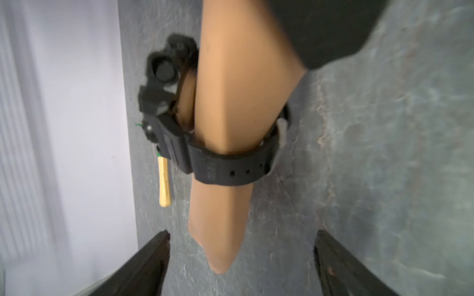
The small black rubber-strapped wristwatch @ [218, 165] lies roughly 52 millimeters from the fingertips.
